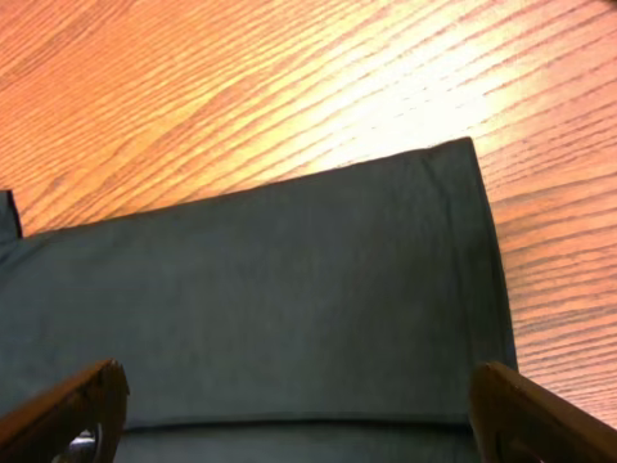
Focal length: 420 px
Question: Is it the spot at pixel (437, 30) or the shirt near (250, 296) that's farther from the camera?
Answer: the shirt near (250, 296)

Question: What's the spatial distance between the spot at pixel (280, 122) and the shirt near (250, 296)? (in cm)
Answer: around 11.5 centimeters

Question: Let me know the depth of the spot at pixel (388, 143). (in cm)
Answer: around 24.0 centimeters

Question: distance from camera to the spot at pixel (280, 122)? (in cm)
Answer: around 25.8 centimeters

Question: between the spot at pixel (283, 257) and the spot at pixel (590, 55) which is further from camera
Answer: the spot at pixel (283, 257)

Question: Compute the norm of the vector from the spot at pixel (388, 143) to the spot at pixel (575, 138). (in cm)
Answer: around 9.3 centimeters

